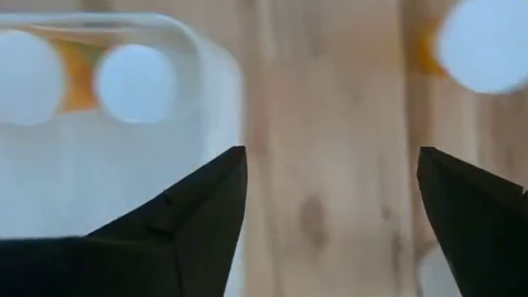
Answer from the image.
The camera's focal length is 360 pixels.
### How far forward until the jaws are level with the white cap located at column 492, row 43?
5.9 centimeters

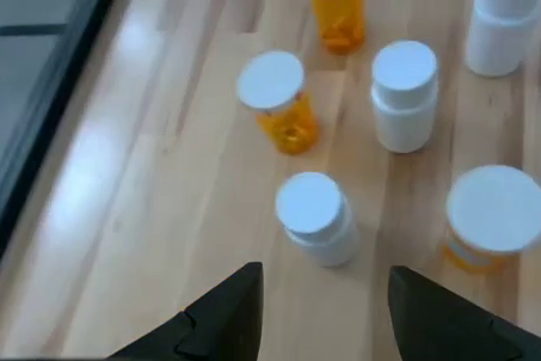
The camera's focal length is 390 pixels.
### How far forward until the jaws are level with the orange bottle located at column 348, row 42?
25.1 centimeters

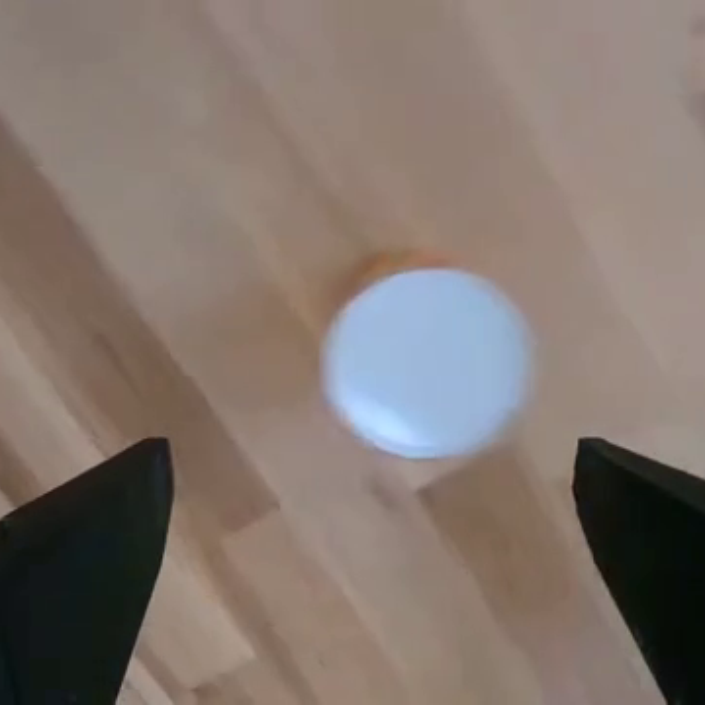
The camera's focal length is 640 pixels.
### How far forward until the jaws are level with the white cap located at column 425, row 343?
4.2 centimeters

